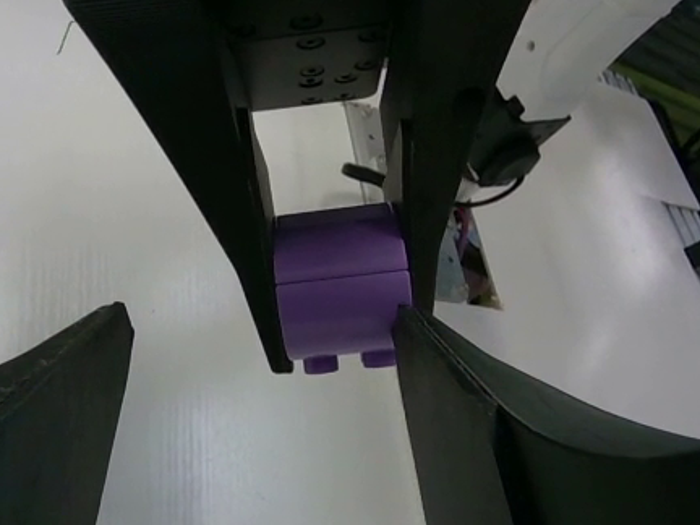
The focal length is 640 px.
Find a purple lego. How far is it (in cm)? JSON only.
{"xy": [341, 263], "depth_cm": 15.5}
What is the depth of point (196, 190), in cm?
14.4
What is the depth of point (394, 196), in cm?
16.3
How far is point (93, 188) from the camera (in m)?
0.428
